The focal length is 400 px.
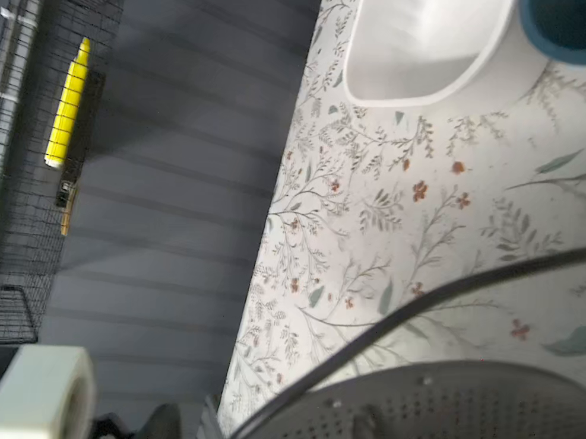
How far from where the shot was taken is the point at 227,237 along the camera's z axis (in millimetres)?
643

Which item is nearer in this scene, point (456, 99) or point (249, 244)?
point (456, 99)

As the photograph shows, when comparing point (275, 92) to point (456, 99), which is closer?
point (456, 99)

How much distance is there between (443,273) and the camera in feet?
1.028

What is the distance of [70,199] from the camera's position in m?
0.398

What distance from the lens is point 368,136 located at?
1.387ft

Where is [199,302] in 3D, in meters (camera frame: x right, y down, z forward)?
(-0.153, 0.123, 0.642)

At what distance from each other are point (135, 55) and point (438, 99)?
0.441 m

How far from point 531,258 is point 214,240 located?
1.534 feet

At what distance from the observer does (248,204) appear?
25.58 inches

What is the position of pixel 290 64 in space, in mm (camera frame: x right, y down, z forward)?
(-8, -238, 640)

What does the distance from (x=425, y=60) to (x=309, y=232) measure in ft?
0.729

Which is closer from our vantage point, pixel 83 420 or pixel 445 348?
pixel 83 420

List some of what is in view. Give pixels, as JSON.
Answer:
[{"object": "cable", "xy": [520, 266]}]

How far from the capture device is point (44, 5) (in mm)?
466

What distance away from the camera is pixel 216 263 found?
0.643 metres

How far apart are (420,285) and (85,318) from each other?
476 millimetres

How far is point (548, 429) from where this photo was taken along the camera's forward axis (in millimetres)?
148
